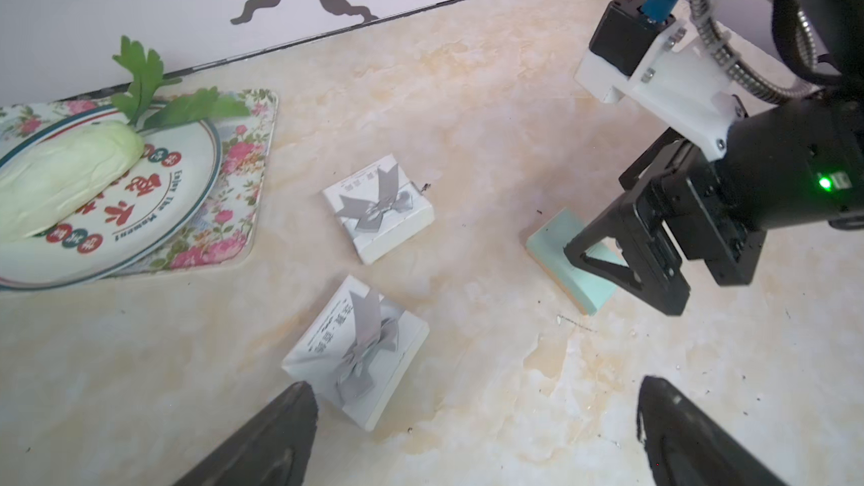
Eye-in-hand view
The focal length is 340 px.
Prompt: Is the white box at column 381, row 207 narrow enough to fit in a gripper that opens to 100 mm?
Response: Yes

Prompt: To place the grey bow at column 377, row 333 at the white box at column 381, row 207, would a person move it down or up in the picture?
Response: Up

